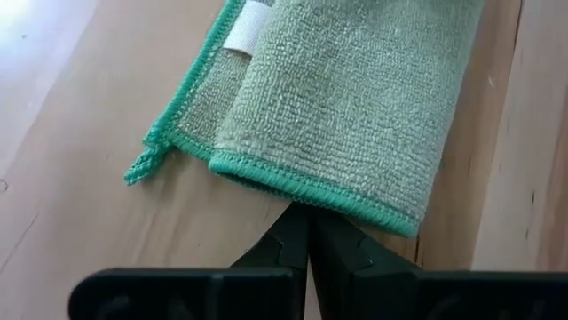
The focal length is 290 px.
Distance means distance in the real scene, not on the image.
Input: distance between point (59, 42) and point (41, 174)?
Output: distance from point (59, 42) to point (41, 174) is roughly 0.053m
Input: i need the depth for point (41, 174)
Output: As far as I can tell, point (41, 174) is 0.105m from the camera.
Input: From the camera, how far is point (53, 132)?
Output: The distance from the camera to point (53, 132) is 0.108m.
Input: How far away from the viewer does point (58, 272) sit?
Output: The camera sees point (58, 272) at a depth of 0.100m.
